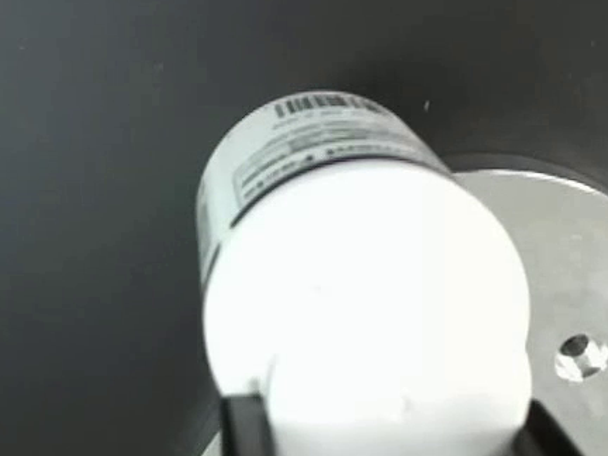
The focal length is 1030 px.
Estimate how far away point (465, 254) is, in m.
0.16
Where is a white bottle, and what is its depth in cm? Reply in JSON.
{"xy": [362, 262], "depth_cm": 15.7}
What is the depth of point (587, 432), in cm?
31.9
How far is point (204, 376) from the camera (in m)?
0.34
